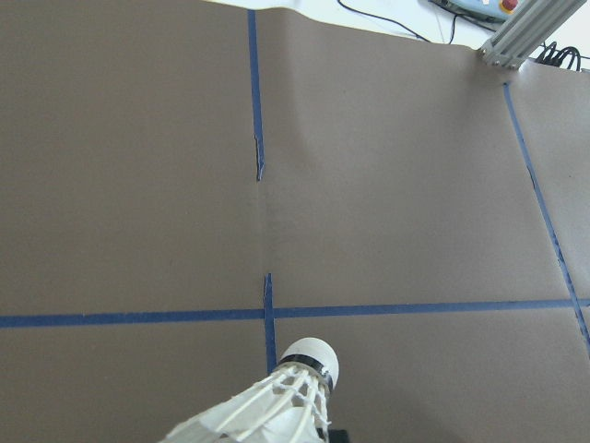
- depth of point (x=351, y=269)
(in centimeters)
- 47.3 cm
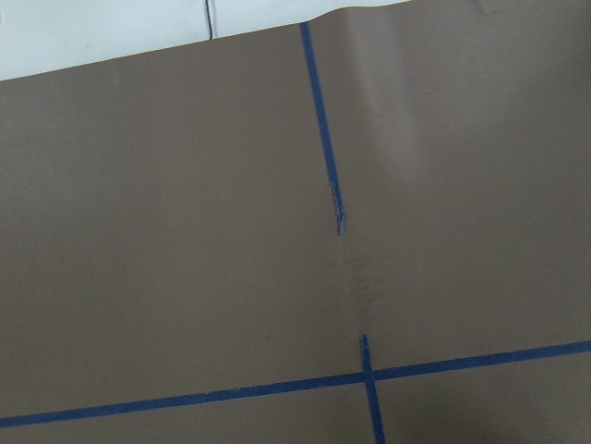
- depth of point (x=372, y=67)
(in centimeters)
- 48.8 cm
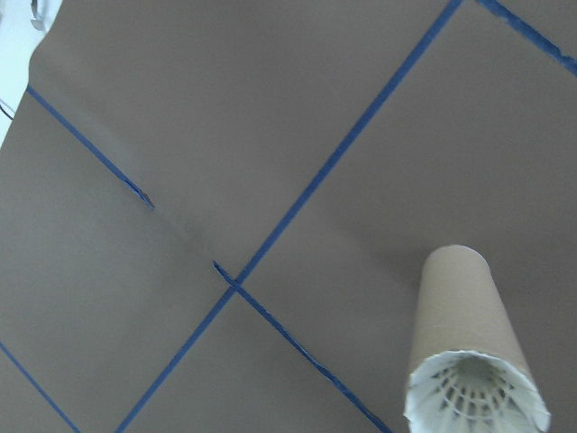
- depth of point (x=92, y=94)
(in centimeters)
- 54.8 cm
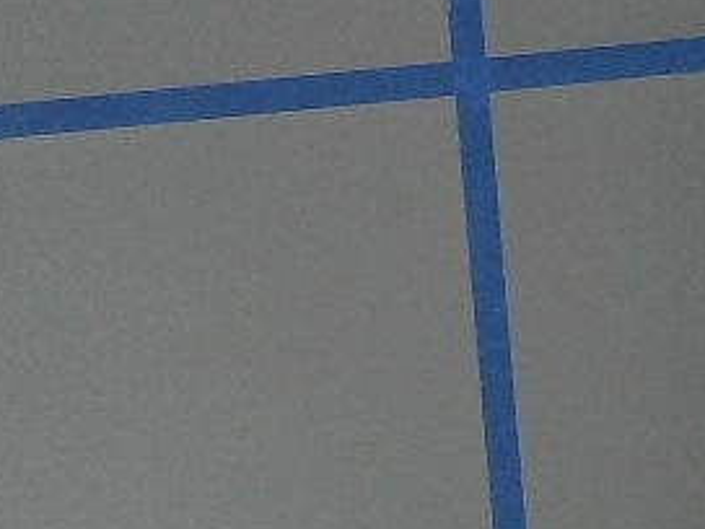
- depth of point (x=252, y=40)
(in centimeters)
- 36.4 cm
